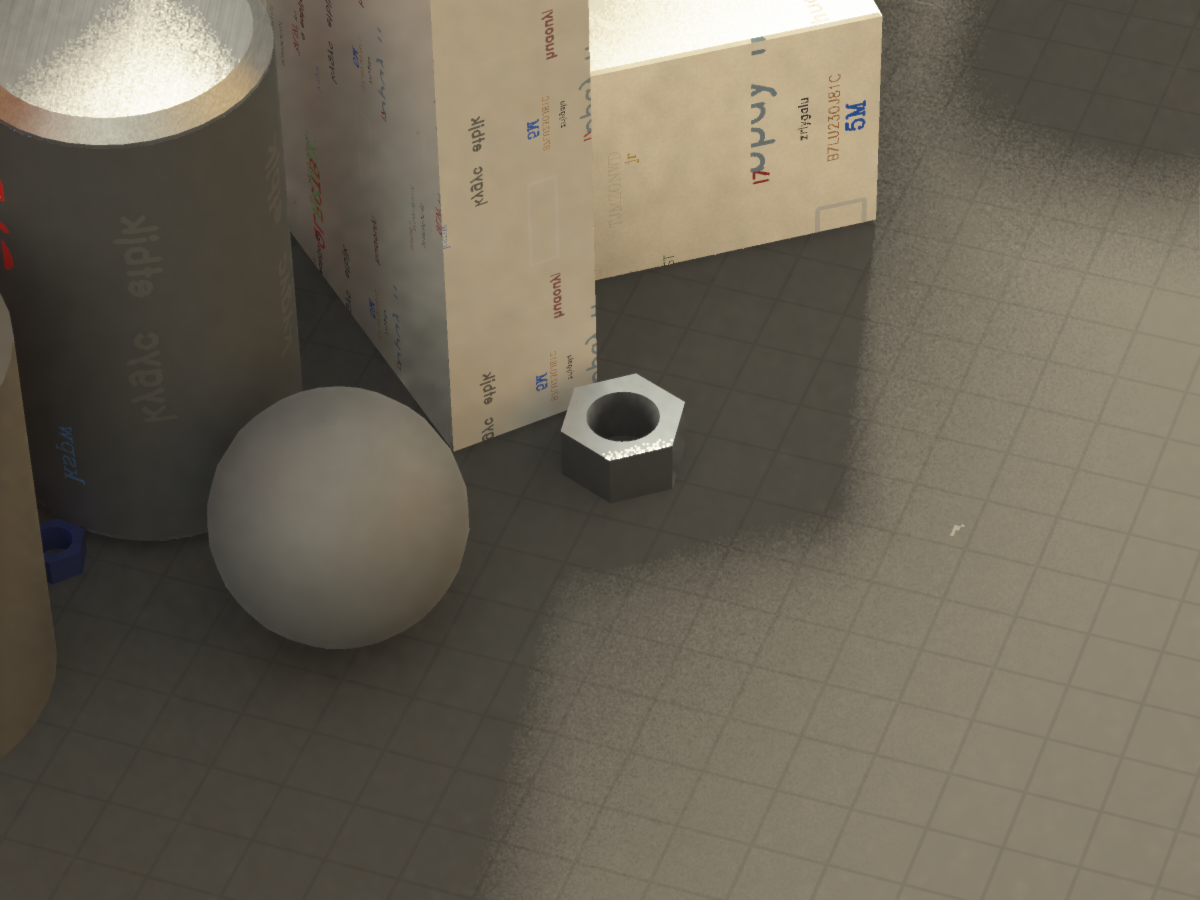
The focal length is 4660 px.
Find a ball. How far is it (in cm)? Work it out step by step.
Pixel: (338, 517)
Edge pixels: (245, 425), (430, 609)
Size in the image = √((430 − 245)² + (609 − 425)²) = 261 px
Real size ≈ 5.6 cm
Distance from the camera = focal length × real size ÷ size in the image = 4660 × 5.6 ÷ 261 = 100.0 cm
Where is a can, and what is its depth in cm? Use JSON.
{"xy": [142, 249], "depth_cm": 98.2}
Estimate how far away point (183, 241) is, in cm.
98.4
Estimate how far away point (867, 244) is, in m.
1.116
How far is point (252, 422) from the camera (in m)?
1.001
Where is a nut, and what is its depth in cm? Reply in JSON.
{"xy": [66, 540], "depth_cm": 104.1}
